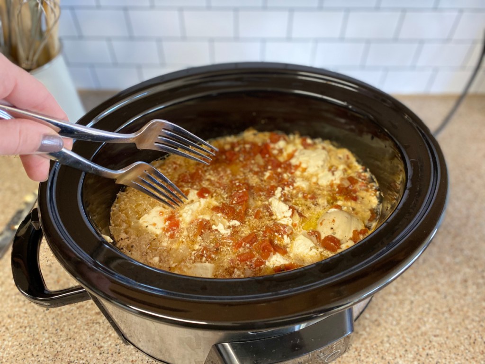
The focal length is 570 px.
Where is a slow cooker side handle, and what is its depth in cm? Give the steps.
Position in the image: (32, 268)
Edge pixels: (17, 229), (58, 306)
Size in the image = sqrt((58 - 17)^2 + (306 - 229)^2) = 87 px
Physical size ≈ 7.3 cm
Distance from the camera = focal length * physical size / size in the image = 570 * 7.3 / 87 = 47.8 cm
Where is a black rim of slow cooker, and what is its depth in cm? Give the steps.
Position in the image: (265, 289)
Edge pixels: (65, 266), (440, 214)
Size in the image = sqrt((440 - 65)^2 + (266 - 214)^2) = 379 px
Physical size ≈ 28.6 cm
Distance from the camera = focal length * physical size / size in the image = 570 * 28.6 / 379 = 43.0 cm
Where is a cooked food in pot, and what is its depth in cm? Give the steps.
Position in the image: (251, 209)
Edge pixels: (112, 232), (378, 187)
Size in the image = sqrt((378 - 112)^2 + (232 - 187)^2) = 270 px
Physical size ≈ 26.7 cm
Distance from the camera = focal length * physical size / size in the image = 570 * 26.7 / 270 = 56.4 cm
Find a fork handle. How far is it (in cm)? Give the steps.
Position in the image: (81, 163)
Edge pixels: (49, 153), (117, 176)
Size in the image = sqrt((117 - 49)^2 + (176 - 153)^2) = 72 px
Physical size ≈ 5.8 cm
Distance from the camera = focal length * physical size / size in the image = 570 * 5.8 / 72 = 45.9 cm
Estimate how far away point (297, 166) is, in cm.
61.7
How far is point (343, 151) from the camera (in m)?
0.635
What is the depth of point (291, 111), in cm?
62.9
